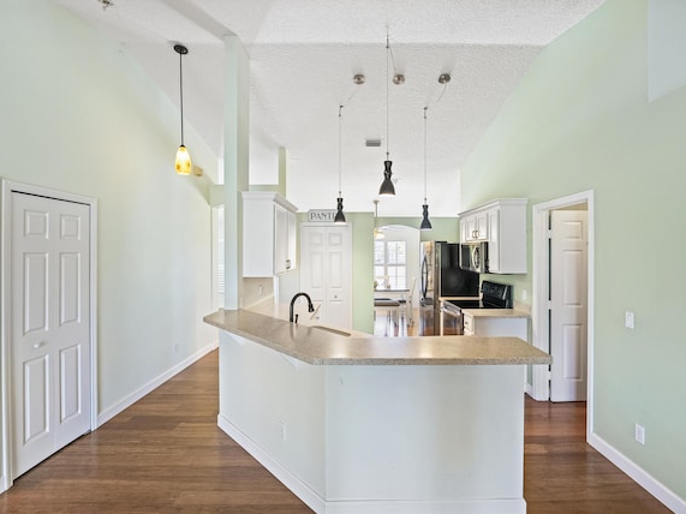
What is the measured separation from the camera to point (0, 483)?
222 cm

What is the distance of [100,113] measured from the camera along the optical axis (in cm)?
300

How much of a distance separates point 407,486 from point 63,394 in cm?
276

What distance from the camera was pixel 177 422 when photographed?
3.06m

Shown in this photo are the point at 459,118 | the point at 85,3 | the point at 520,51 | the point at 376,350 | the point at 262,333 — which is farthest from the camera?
the point at 459,118

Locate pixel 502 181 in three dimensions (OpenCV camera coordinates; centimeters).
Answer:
(208, -98, 409)

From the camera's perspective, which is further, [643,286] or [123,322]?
[123,322]

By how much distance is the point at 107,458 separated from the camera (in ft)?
8.38

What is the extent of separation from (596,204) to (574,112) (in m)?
0.88

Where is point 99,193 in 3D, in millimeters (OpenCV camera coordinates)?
(-2191, -569, 3014)

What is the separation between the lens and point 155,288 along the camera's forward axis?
3846 mm

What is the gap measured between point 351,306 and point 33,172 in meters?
4.59

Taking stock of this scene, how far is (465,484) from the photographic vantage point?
1.82 metres

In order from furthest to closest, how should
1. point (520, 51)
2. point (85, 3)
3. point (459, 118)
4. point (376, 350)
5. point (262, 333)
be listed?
point (459, 118) > point (520, 51) > point (85, 3) > point (262, 333) > point (376, 350)

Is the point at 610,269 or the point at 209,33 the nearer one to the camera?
the point at 610,269

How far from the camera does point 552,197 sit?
3.12 m

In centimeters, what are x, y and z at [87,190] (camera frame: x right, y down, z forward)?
(-220, -58, 289)

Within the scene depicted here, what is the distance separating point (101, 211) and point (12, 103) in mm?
985

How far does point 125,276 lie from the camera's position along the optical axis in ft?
11.0

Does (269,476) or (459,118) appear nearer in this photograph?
(269,476)

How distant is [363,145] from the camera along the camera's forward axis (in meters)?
4.98

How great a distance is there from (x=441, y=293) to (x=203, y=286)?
4.44 metres

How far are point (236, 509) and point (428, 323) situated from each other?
5.77 m
